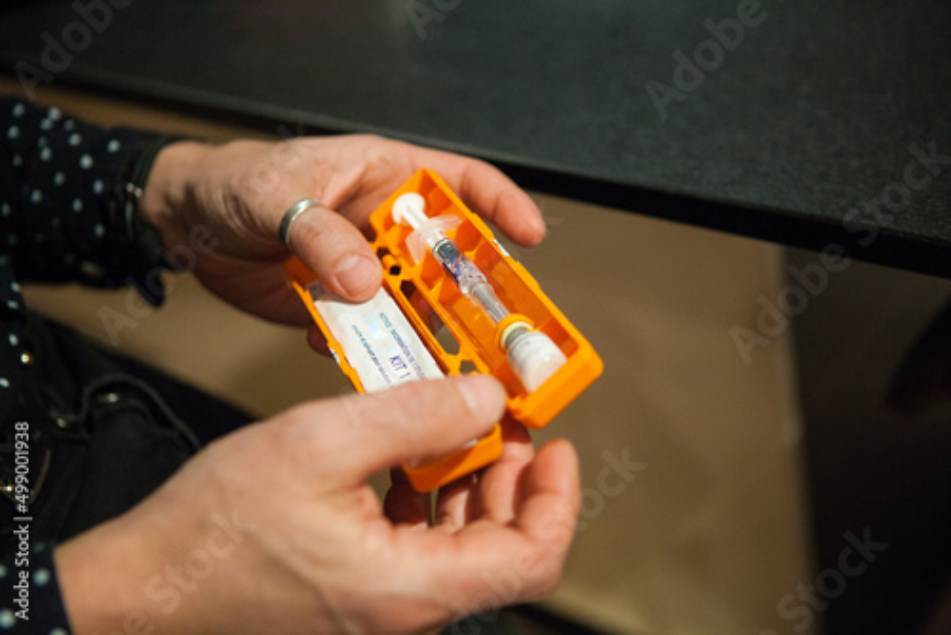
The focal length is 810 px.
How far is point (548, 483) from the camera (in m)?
0.28
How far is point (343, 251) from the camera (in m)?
0.31
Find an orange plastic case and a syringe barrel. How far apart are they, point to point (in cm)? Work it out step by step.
Orange plastic case: at (466, 322), depth ≈ 31.6 cm
Syringe barrel: at (468, 278), depth ≈ 31.4 cm
Difference in the image plane ≈ 1.7 cm
Depth difference = 31.6 − 31.4 = 0.2 cm
Distance = √(difference in the image plane² + depth difference²) = √(1.7² + 0.2²) = 1.7 cm
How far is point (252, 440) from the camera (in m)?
0.25
